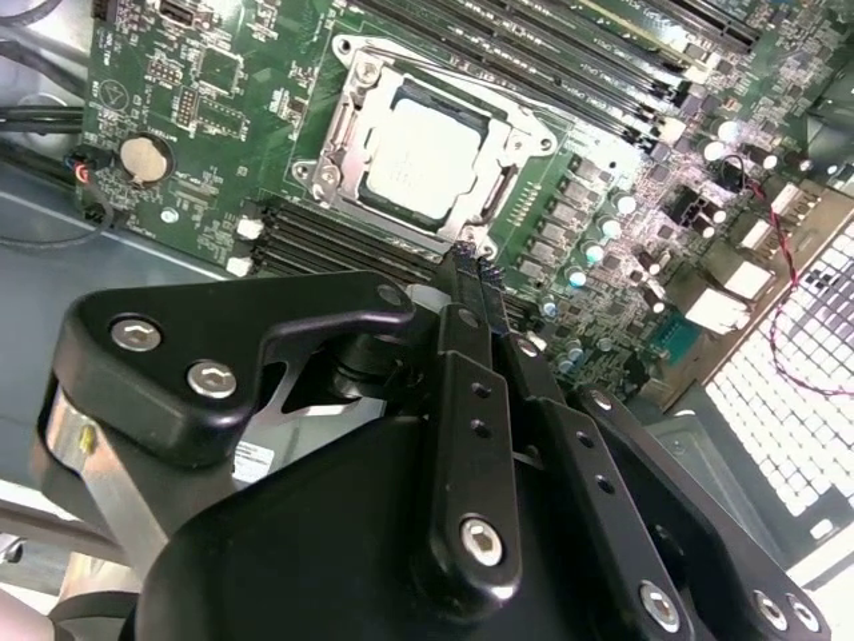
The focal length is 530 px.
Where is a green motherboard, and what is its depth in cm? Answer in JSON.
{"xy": [621, 100], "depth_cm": 21.9}
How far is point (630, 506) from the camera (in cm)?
8.0
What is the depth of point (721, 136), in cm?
22.0
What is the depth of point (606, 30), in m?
0.207
